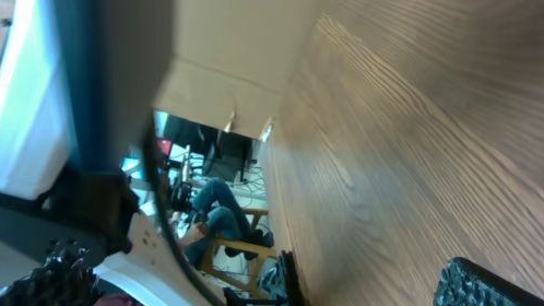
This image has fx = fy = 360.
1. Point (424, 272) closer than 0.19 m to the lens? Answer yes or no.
No
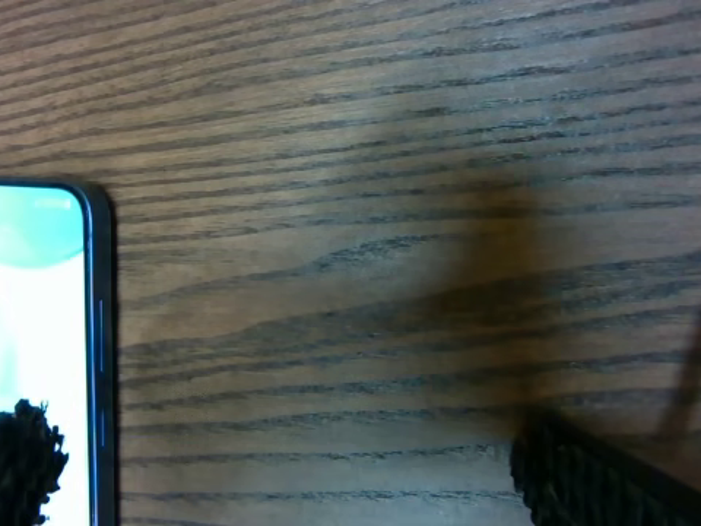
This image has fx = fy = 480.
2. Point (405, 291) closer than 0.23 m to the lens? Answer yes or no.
Yes
